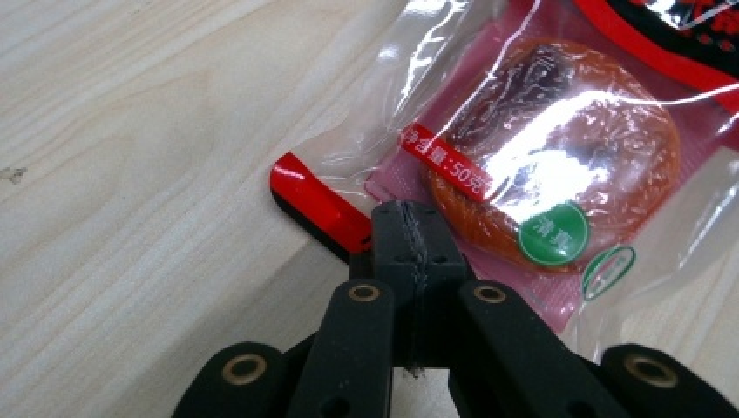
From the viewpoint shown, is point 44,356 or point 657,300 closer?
point 44,356

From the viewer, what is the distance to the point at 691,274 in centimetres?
12.4

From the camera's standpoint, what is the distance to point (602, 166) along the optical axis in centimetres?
8.1

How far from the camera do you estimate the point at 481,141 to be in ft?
0.28

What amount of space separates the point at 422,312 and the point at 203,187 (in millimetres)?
76

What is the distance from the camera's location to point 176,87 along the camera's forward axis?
12.0 cm

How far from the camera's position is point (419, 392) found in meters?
0.10

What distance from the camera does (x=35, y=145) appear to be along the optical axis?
109 mm

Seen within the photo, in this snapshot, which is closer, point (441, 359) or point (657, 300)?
point (441, 359)

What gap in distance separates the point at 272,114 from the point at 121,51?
53mm

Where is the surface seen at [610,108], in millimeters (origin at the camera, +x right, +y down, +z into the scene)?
(52, -22, 81)

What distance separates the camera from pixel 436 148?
0.280 feet

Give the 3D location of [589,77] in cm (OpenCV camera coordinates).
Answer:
(4.8, -2.9, 8.2)

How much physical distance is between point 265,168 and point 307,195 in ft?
0.06

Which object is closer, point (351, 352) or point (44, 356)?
point (351, 352)

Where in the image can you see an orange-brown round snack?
[549,164]

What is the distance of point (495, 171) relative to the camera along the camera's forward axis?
3.28 inches
